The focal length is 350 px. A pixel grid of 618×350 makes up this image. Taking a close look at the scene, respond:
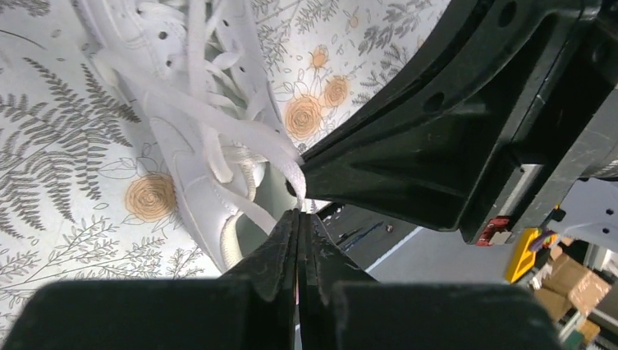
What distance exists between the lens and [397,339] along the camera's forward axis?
30mm

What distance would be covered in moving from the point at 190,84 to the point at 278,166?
65mm

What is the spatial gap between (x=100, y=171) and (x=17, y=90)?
0.068 metres

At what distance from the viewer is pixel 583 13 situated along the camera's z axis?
9.2cm

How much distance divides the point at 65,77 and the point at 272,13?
0.151 meters

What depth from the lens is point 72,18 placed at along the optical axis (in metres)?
0.208

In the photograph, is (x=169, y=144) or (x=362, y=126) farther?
(x=169, y=144)

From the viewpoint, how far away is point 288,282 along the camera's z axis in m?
0.076

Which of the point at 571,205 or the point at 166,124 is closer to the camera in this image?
the point at 166,124

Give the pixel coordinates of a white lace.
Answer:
[204,114]

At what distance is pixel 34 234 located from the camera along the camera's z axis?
239 mm

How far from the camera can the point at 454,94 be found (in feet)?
0.381

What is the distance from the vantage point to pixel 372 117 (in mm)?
148

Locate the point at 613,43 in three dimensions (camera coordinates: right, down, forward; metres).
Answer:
(0.078, -0.034, 0.089)

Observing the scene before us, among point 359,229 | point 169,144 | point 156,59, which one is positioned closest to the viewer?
point 156,59

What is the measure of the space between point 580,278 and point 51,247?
3519 millimetres

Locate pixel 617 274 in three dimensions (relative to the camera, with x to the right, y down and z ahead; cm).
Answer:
(109.1, 34.9, 123.6)

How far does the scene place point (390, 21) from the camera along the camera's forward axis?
34.5 centimetres
